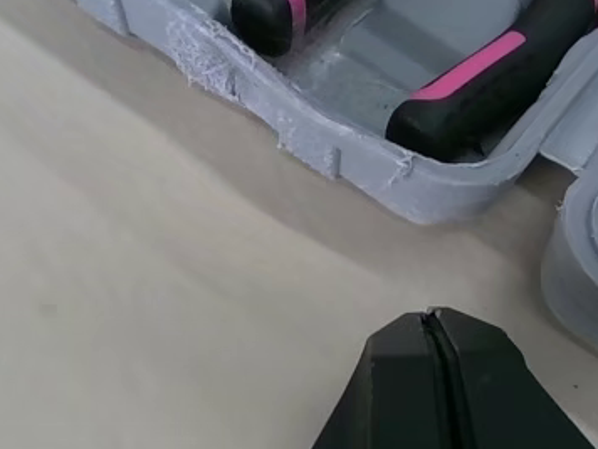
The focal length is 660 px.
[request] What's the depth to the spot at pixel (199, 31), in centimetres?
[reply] 11.7 cm.
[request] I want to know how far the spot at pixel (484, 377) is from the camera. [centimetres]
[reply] 7.1 cm.
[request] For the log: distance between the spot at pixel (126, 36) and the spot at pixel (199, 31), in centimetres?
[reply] 2.6 cm.
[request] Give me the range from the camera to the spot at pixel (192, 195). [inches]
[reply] 4.8 in.
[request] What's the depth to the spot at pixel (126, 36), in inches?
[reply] 5.4 in.
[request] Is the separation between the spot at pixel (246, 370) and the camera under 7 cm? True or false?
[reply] False.
